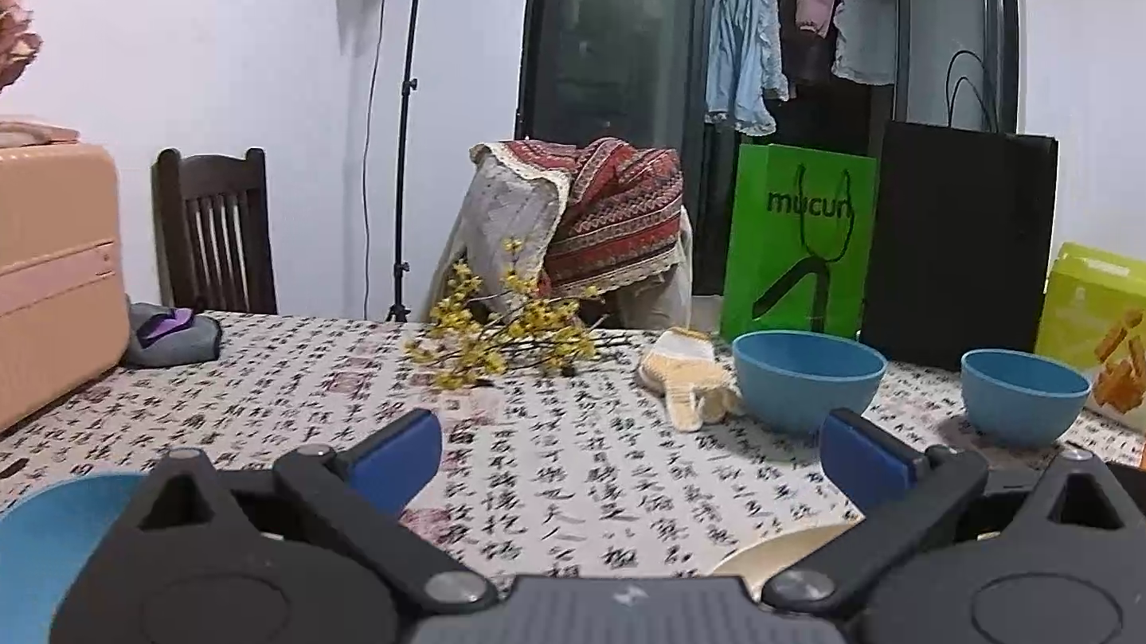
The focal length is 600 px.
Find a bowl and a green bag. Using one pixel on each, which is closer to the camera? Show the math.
Bowl: at (789, 389), depth ≈ 49.0 cm
Green bag: at (803, 206), depth ≈ 74.4 cm
Compare the depths: 49.0 < 74.4
Answer: bowl
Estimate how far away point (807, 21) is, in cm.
270.8
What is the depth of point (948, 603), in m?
0.051
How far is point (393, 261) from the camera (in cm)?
186.0
